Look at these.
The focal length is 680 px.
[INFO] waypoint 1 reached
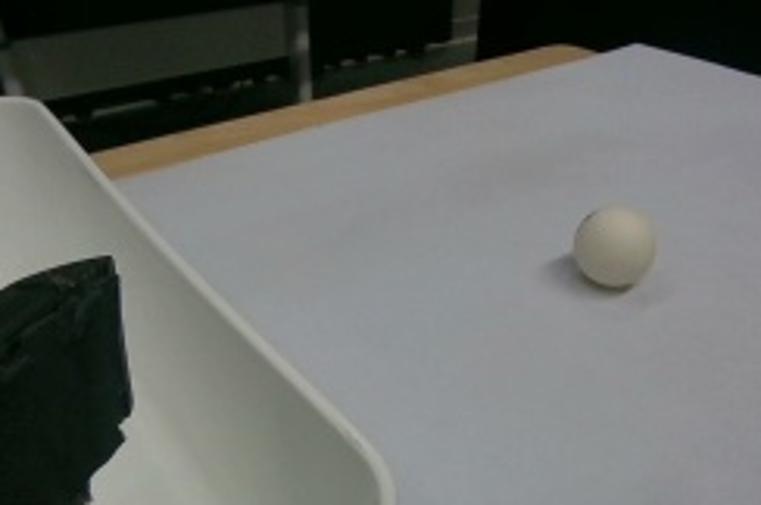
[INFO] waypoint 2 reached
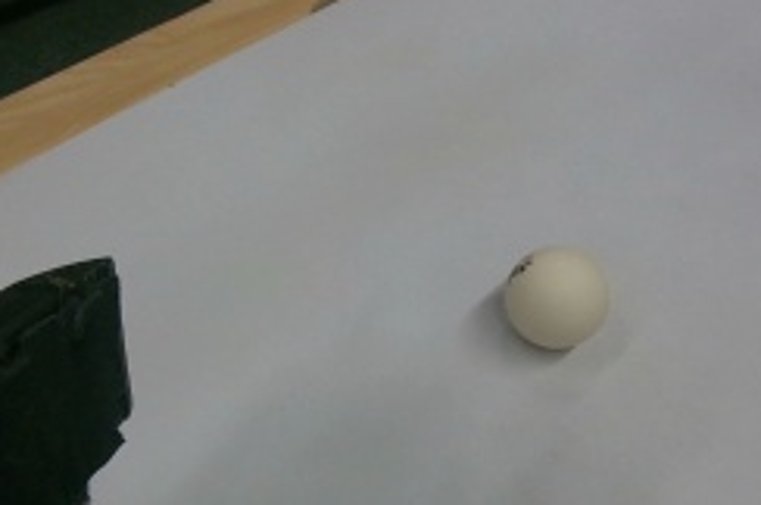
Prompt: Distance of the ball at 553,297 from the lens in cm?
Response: About 25.0 centimeters

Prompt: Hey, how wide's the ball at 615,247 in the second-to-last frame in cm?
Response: About 4.0 centimeters

